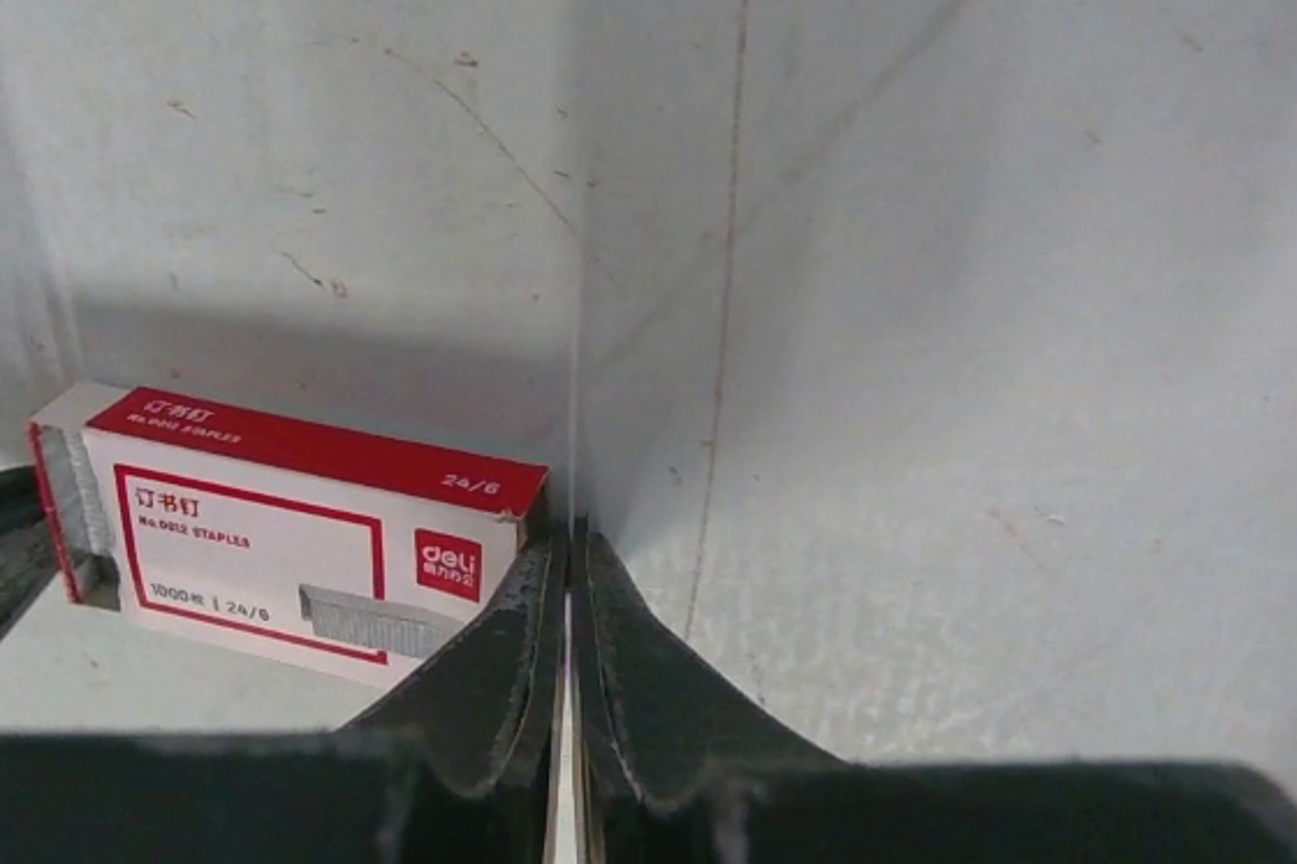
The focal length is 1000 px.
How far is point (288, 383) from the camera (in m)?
0.15
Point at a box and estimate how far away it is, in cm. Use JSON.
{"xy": [290, 540], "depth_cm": 14.4}
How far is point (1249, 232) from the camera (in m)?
0.11
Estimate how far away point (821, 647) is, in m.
0.15
